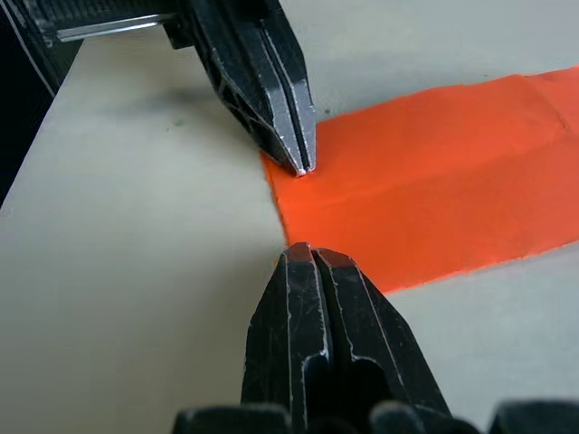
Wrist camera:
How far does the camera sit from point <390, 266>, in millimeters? 104 millimeters
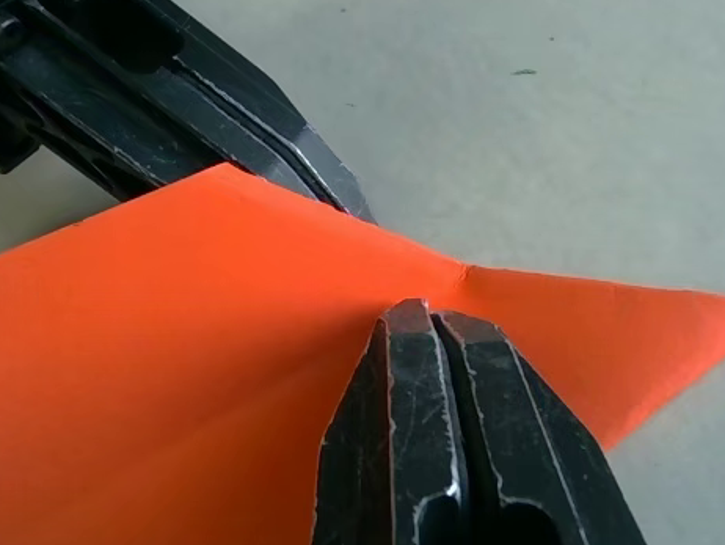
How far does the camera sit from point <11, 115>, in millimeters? 106 millimeters
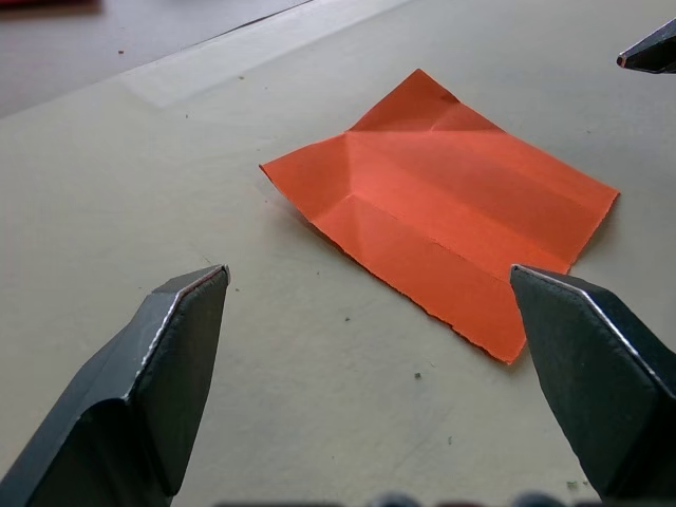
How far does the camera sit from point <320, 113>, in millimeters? 230 millimeters
